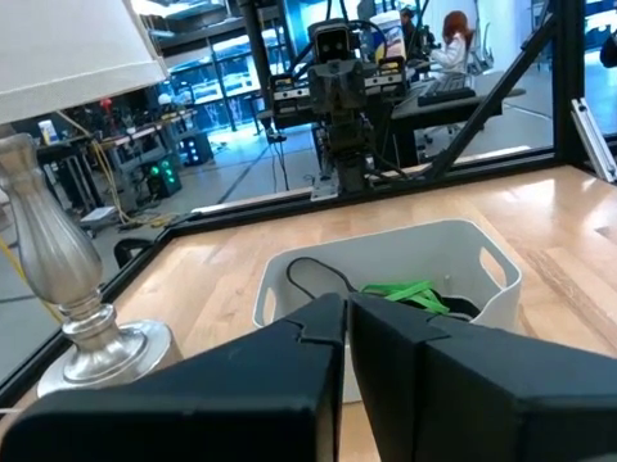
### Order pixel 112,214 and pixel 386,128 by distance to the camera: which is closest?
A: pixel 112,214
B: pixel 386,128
B

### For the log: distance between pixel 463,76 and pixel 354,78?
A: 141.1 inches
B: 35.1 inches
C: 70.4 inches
B

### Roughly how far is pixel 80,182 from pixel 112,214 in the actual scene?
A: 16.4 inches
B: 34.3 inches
A

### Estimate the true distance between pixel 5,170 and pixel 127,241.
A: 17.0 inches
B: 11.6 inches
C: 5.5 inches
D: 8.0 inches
A

